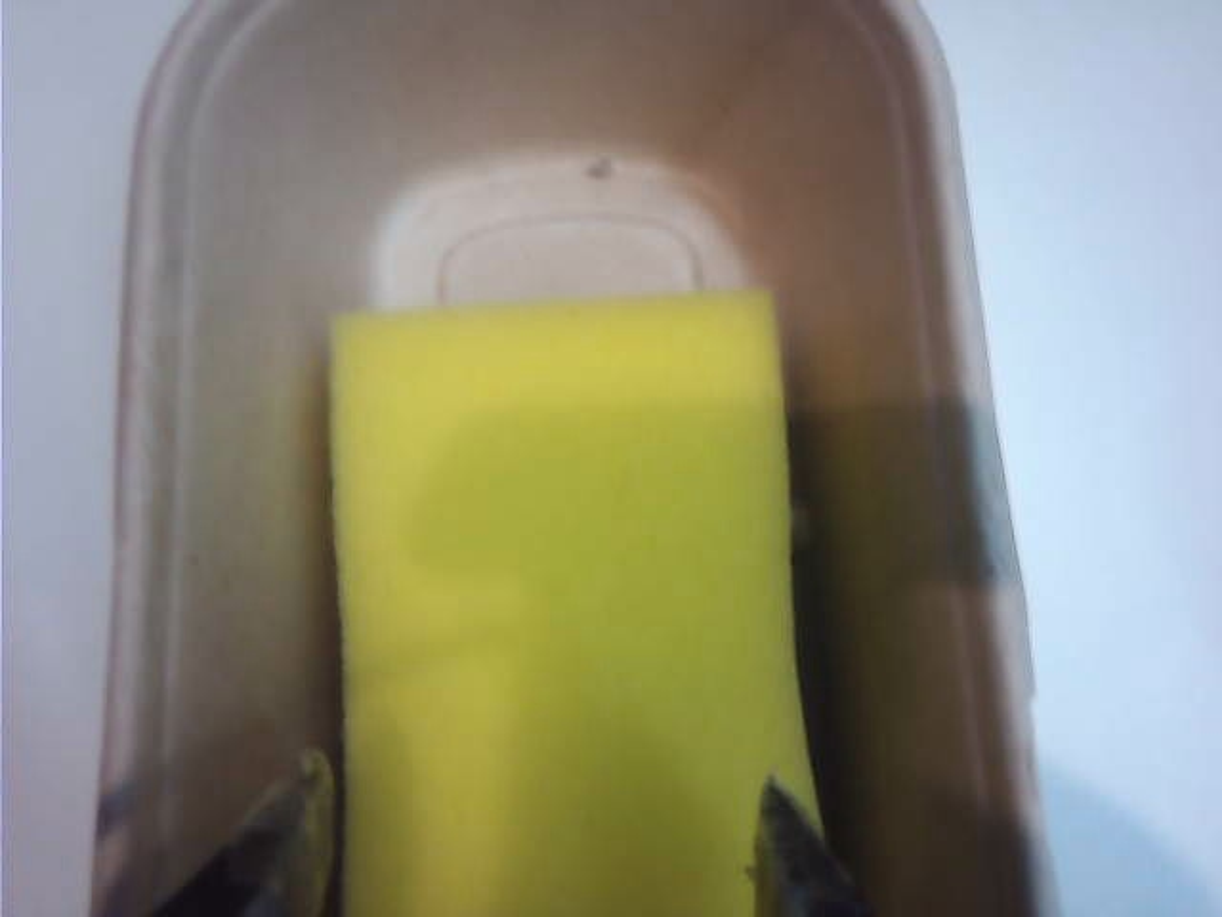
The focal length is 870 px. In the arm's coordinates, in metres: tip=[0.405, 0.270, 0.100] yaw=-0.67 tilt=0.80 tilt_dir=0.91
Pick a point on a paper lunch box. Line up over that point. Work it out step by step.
Paper lunch box: at (170, 476)
Where the gripper would land: (556, 775)
Gap right in the picture ≈ -0.051 m
Gap up in the picture ≈ 0.036 m
Picture right, in the arm's axes = (cos(yaw), sin(yaw)) = (cos(-0.67), sin(-0.67)) = (0.784, -0.621)
Picture up, in the arm's axes = (-sin(yaw), cos(yaw)) = (0.621, 0.784)
Move = gap right * picture right + gap up * picture up = -0.051 * (0.784, -0.621) + 0.036 * (0.621, 0.784) = (-0.018, 0.060) m
Target = tip + move = (0.405, 0.270) + (-0.018, 0.060) = (0.387, 0.330) m
Length of the move = sqrt((-0.018)^2 + 0.060^2) = 0.063 m
Lined up before moving (within 0.02 m)? 0.063 >= 0.02, so no
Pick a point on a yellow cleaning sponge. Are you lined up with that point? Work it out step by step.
Yellow cleaning sponge: at (564, 574)
Where the gripper would land: (556, 775)
Gap right in the picture ≈ 0.000 m
Gap up in the picture ≈ 0.026 m
Picture right, in the arm's axes = (cos(yaw), sin(yaw)) = (cos(-0.67), sin(-0.67)) = (0.784, -0.621)
Picture up, in the arm's axes = (-sin(yaw), cos(yaw)) = (0.621, 0.784)
Move = gap right * picture right + gap up * picture up = 0.000 * (0.784, -0.621) + 0.026 * (0.621, 0.784) = (0.016, 0.020) m
Target = tip + move = (0.405, 0.270) + (0.016, 0.020) = (0.421, 0.290) m
Length of the move = sqrt(0.016^2 + 0.020^2) = 0.026 m
Lined up (within 0.02 m)? 0.026 >= 0.02, so no
